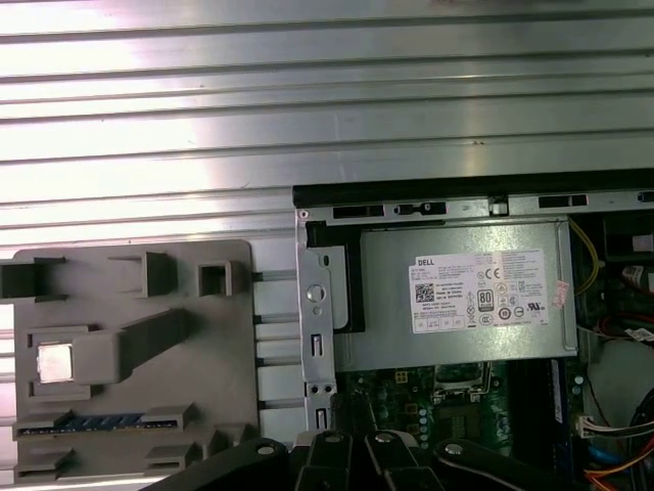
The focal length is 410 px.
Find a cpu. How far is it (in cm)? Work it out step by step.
Pixel: (54, 363)
Edges: (54, 344), (55, 381)
Size in pixels = sqrt((55 - 54)^2 + (381 - 344)^2) = 37 px
Physical size ≈ 3.3 cm
Depth = focal length * physical size / size in pixels = 410 * 3.3 / 37 = 36.6 cm
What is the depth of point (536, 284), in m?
0.23
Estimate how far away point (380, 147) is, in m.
0.39
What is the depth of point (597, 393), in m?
0.38
